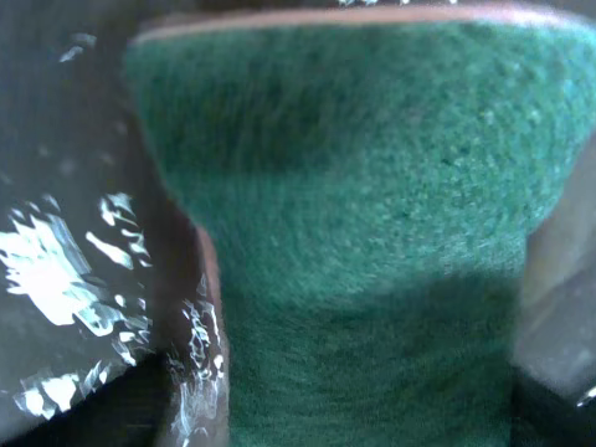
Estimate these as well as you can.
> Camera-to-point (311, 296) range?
about 75 mm
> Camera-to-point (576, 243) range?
about 82 mm
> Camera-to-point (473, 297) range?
about 77 mm
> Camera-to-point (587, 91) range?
about 67 mm
